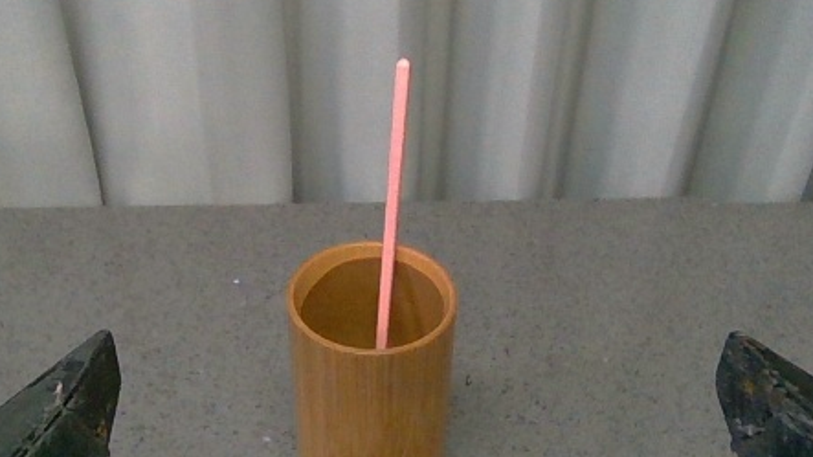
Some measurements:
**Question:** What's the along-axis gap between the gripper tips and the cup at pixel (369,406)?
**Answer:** Around 158 mm.

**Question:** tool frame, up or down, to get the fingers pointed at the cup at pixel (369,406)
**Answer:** Down.

